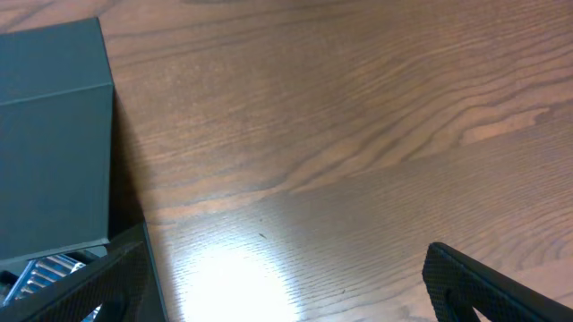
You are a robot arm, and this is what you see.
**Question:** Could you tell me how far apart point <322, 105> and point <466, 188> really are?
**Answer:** 21.1 cm

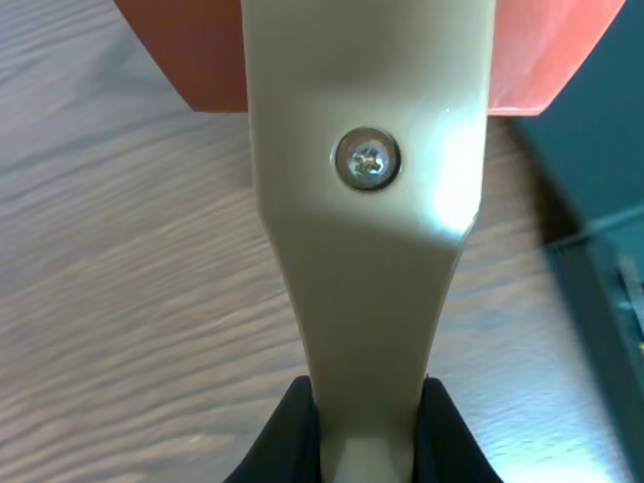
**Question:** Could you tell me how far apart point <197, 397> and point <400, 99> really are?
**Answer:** 28.0 cm

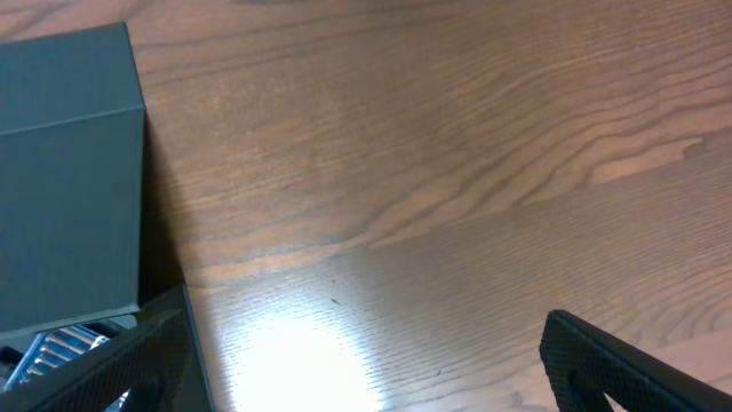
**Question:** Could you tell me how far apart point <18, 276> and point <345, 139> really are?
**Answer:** 28.1 cm

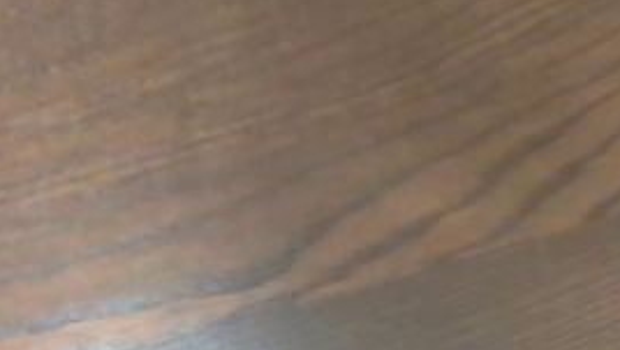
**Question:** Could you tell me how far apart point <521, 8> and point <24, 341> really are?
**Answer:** 28.2 cm

